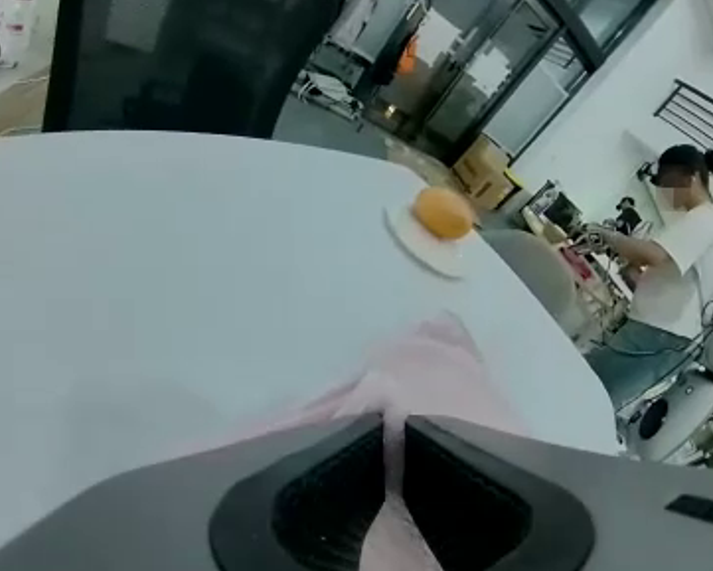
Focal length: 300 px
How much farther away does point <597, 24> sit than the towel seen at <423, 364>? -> 224.3 cm.
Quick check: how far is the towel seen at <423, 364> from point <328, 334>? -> 9.3 cm.
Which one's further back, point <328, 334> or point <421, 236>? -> Point <421, 236>.
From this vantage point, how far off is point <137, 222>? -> 20.6 cm.
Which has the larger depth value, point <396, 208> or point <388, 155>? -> Point <388, 155>.
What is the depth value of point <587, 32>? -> 256.6 cm.
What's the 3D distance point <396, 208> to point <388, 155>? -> 296.7 cm.
